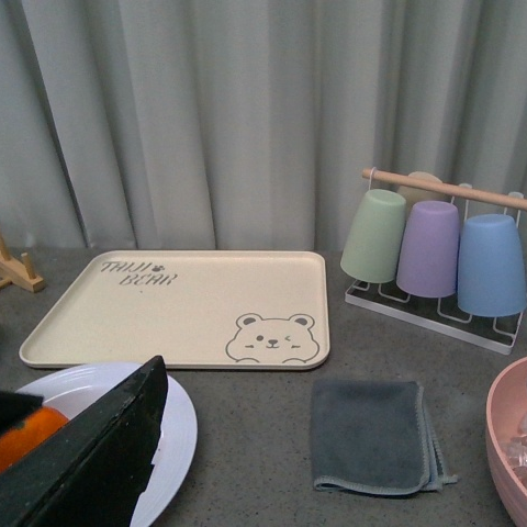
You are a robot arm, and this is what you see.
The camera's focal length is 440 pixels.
<question>Which lies nearer to the arm's fingertips, the grey cloth at 374,445 or the plate at 69,390?</question>
<answer>the grey cloth</answer>
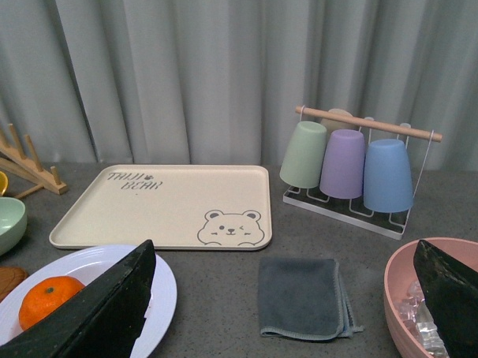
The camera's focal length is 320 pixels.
<question>Which lies nearer to the arm's fingertips, the plate at 84,264 or the grey cloth at 304,303?</question>
<answer>the grey cloth</answer>
